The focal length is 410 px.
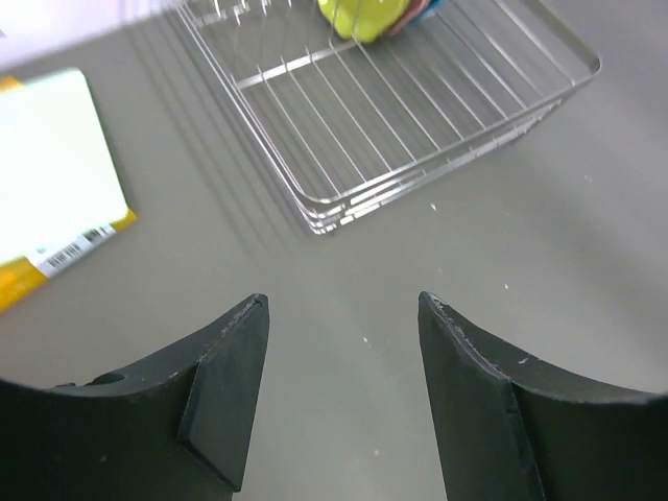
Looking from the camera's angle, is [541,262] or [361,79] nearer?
[541,262]

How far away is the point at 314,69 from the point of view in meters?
0.481

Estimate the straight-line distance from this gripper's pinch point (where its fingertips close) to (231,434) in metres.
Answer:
0.061

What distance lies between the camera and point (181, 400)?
0.236 feet

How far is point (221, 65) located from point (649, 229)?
0.510 metres

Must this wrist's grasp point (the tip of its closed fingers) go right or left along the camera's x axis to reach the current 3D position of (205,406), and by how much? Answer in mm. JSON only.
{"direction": "left", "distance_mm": 29}

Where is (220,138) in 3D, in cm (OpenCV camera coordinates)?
(-12.8, -12.2, 44.0)

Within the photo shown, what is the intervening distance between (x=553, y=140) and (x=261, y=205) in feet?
1.111

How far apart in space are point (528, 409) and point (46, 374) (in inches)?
15.97

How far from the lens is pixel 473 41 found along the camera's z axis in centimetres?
51.3

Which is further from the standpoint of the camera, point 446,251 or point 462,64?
point 462,64

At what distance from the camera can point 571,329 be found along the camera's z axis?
15.08 inches

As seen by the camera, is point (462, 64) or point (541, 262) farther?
point (462, 64)

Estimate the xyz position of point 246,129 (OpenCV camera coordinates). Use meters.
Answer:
(-0.102, -0.133, 0.446)

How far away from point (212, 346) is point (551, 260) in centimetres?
39.7

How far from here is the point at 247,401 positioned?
120 mm

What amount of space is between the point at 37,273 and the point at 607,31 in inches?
28.47

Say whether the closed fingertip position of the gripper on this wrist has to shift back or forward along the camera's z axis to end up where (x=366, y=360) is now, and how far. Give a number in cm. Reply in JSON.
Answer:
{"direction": "forward", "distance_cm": 21.4}

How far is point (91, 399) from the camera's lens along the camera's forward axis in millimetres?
48

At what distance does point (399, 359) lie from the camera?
0.365 metres

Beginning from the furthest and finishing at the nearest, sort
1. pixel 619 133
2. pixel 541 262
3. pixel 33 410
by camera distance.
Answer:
pixel 619 133 → pixel 541 262 → pixel 33 410

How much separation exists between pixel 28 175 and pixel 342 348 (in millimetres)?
350

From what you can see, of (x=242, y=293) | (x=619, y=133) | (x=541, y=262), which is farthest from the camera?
(x=619, y=133)

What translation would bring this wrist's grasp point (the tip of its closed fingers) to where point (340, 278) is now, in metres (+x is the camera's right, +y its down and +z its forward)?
(0.000, 0.007, 0.241)

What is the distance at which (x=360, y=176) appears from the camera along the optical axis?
43.0 centimetres

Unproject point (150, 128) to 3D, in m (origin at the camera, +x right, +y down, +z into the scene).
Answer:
(-0.205, -0.133, 0.440)

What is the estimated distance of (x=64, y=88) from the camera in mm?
445
